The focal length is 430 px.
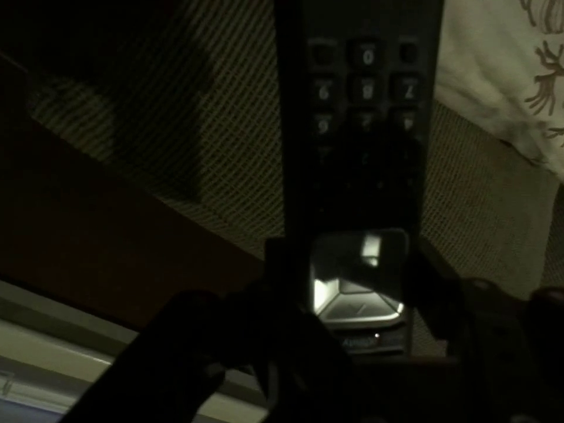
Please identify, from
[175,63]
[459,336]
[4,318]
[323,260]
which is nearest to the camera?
[459,336]

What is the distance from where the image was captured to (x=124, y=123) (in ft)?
0.866

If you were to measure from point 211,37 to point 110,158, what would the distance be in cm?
10.0

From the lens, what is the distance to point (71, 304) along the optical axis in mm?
473

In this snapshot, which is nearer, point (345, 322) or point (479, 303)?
point (479, 303)

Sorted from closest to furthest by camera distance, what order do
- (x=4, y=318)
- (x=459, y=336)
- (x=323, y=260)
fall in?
(x=459, y=336) < (x=323, y=260) < (x=4, y=318)

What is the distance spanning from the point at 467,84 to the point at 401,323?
0.756 feet

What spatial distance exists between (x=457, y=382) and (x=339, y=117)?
7.7cm

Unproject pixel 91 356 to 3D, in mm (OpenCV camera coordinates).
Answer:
(-194, 148, 434)

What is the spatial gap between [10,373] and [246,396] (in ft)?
0.882

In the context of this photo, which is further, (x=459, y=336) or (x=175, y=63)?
(x=175, y=63)

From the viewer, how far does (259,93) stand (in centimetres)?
28.5

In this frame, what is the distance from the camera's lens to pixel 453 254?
0.405 metres

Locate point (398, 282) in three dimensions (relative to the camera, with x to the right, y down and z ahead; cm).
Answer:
(4.0, 2.5, 15.1)

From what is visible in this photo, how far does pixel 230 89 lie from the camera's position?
276 mm

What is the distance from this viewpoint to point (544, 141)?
0.375 metres

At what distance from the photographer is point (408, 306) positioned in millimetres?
154

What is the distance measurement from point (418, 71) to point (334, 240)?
2.27 inches

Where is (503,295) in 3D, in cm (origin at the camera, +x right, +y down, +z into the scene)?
(6.3, 2.4, 12.5)

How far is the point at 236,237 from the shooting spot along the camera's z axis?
12.94 inches

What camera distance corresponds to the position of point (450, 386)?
9.0 centimetres
